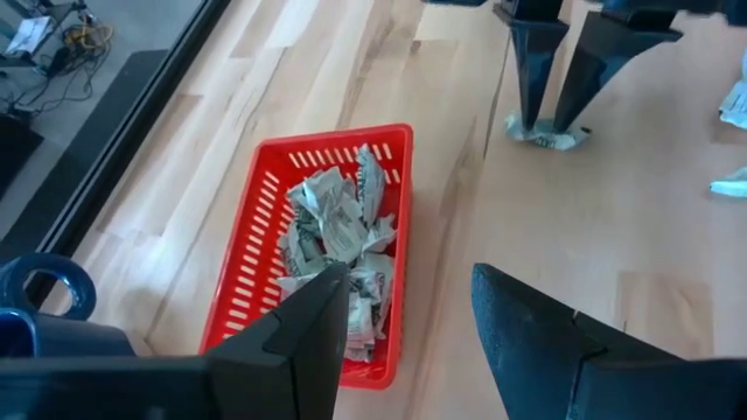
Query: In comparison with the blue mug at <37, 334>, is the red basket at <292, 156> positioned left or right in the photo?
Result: right
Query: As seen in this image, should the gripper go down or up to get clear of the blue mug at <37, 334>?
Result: up
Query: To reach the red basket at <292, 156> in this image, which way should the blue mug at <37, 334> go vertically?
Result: up
